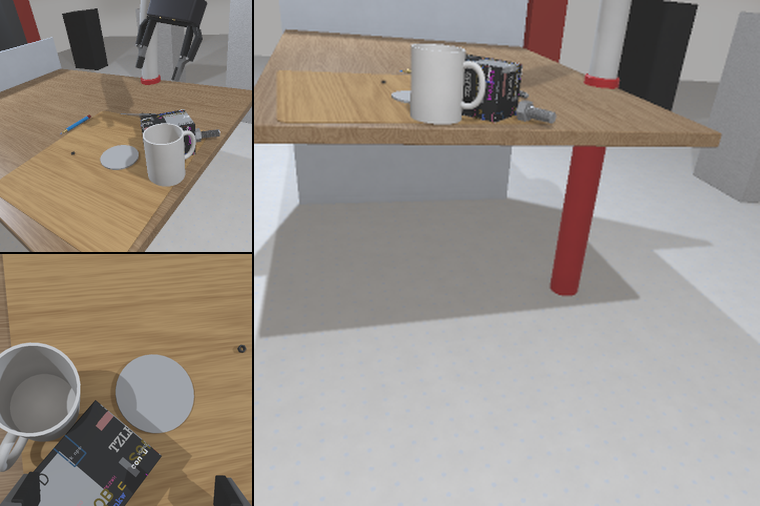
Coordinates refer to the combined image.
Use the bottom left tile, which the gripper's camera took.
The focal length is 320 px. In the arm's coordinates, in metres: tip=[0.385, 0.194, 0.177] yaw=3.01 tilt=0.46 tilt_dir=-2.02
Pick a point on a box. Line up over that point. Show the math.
Box: pixel (95, 463)
Where the gripper would land: (107, 475)
Offset right in the picture ≈ -0.010 m
Offset up in the picture ≈ 0.010 m
Picture right, in the arm's axes = (cos(yaw), sin(yaw)) = (cos(3.01), sin(3.01)) = (-0.991, 0.131)
Picture up, in the arm's axes = (-sin(yaw), cos(yaw)) = (-0.131, -0.991)
Move = offset right · picture right + offset up · picture up = -0.010 · (-0.991, 0.131) + 0.010 · (-0.131, -0.991) = (0.009, -0.011) m
Target = tip + move = (0.385, 0.194) + (0.009, -0.011) = (0.394, 0.183) m
Distance to move = √(0.009² + (-0.011)²) = 0.014 m
Lined up already (within 0.02 m)? 0.014 < 0.02, so yes
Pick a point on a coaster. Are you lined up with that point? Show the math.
Coaster: pixel (154, 393)
Where the gripper would land: (107, 475)
Offset right in the picture ≈ 0.064 m
Offset up in the picture ≈ 0.093 m
Picture right, in the arm's axes = (cos(yaw), sin(yaw)) = (cos(3.01), sin(3.01)) = (-0.991, 0.131)
Picture up, in the arm's axes = (-sin(yaw), cos(yaw)) = (-0.131, -0.991)
Move = offset right · picture right + offset up · picture up = 0.064 · (-0.991, 0.131) + 0.093 · (-0.131, -0.991) = (-0.076, -0.084) m
Target = tip + move = (0.385, 0.194) + (-0.076, -0.084) = (0.309, 0.110) m
Distance to move = √((-0.076)² + (-0.084)²) = 0.113 m
Lined up (within 0.02 m)? 0.113 ≥ 0.02, so no
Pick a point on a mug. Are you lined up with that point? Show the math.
Mug: pixel (30, 397)
Where the gripper would land: (107, 475)
Offset right in the picture ≈ -0.086 m
Offset up in the picture ≈ 0.081 m
Picture right, in the arm's axes = (cos(yaw), sin(yaw)) = (cos(3.01), sin(3.01)) = (-0.991, 0.131)
Picture up, in the arm's axes = (-sin(yaw), cos(yaw)) = (-0.131, -0.991)
Move = offset right · picture right + offset up · picture up = -0.086 · (-0.991, 0.131) + 0.081 · (-0.131, -0.991) = (0.075, -0.092) m
Target = tip + move = (0.385, 0.194) + (0.075, -0.092) = (0.460, 0.102) m
Distance to move = √(0.075² + (-0.092)²) = 0.119 m
Lined up (within 0.02 m)? 0.119 ≥ 0.02, so no
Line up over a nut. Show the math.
Nut: pixel (243, 347)
Where the gripper would land: (107, 475)
Offset right in the picture ≈ 0.189 m
Offset up in the picture ≈ 0.164 m
Picture right, in the arm's axes = (cos(yaw), sin(yaw)) = (cos(3.01), sin(3.01)) = (-0.991, 0.131)
Picture up, in the arm's axes = (-sin(yaw), cos(yaw)) = (-0.131, -0.991)
Move = offset right · picture right + offset up · picture up = 0.189 · (-0.991, 0.131) + 0.164 · (-0.131, -0.991) = (-0.209, -0.138) m
Target = tip + move = (0.385, 0.194) + (-0.209, -0.138) = (0.176, 0.056) m
Distance to move = √((-0.209)² + (-0.138)²) = 0.250 m
Lined up already (within 0.02 m)? 0.250 ≥ 0.02, so no
